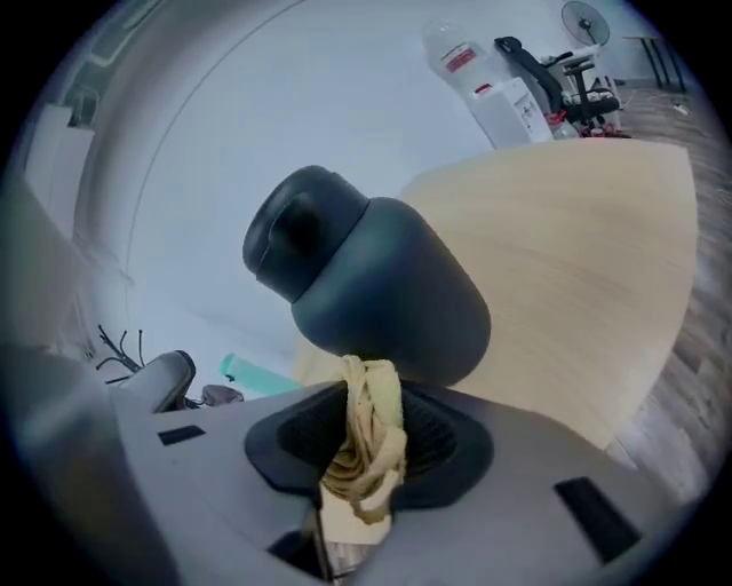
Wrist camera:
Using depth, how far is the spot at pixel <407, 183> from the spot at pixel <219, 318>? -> ~152.0 cm.
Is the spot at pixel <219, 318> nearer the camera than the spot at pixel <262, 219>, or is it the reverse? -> The spot at pixel <262, 219>.
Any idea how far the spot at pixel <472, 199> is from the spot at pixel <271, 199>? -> ~41.6 cm.
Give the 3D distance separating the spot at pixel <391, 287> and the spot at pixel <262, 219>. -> ~8.5 cm.
